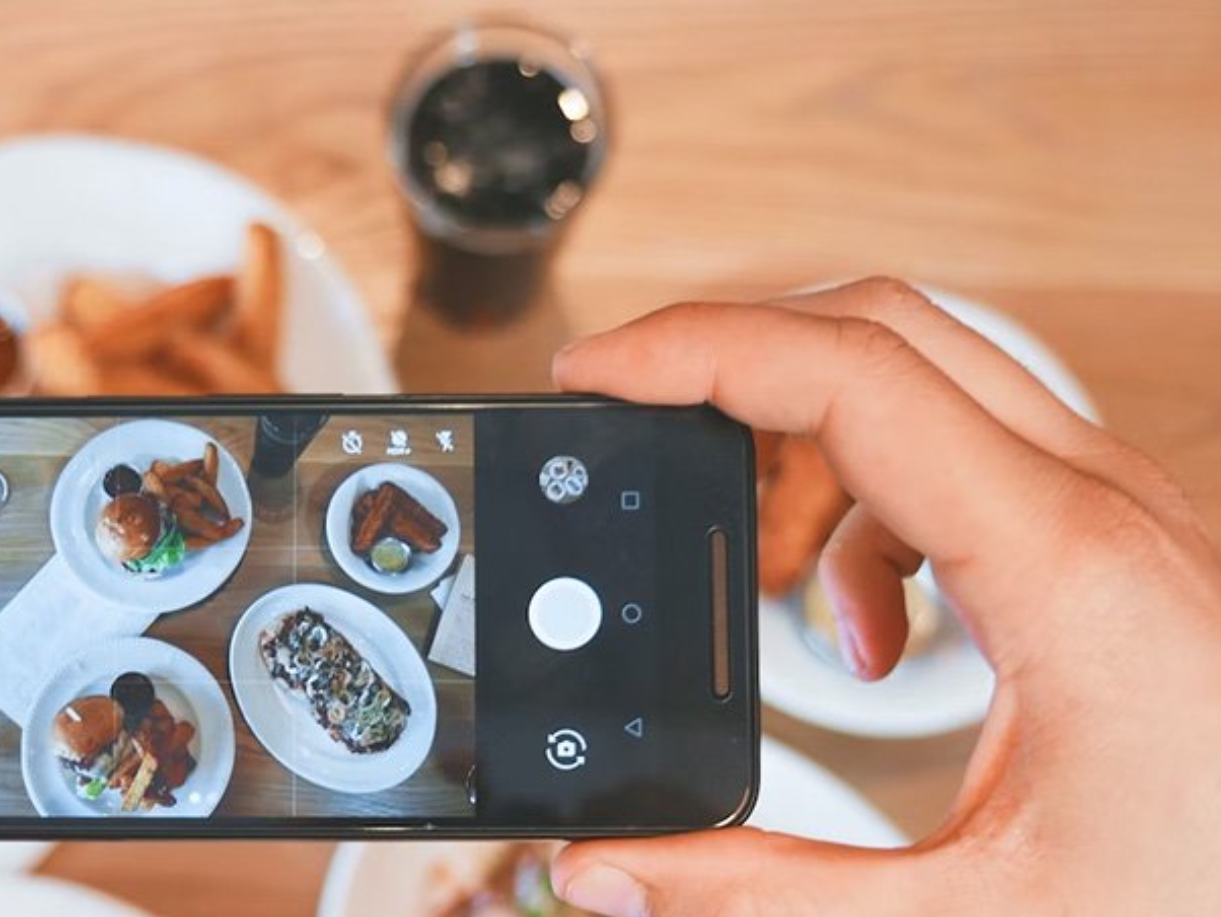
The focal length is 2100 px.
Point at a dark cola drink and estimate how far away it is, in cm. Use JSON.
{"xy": [495, 163], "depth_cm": 85.2}
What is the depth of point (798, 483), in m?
0.822
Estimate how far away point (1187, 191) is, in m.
0.874
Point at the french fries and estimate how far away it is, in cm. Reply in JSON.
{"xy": [167, 331], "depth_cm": 83.0}
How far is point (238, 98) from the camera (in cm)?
89.2
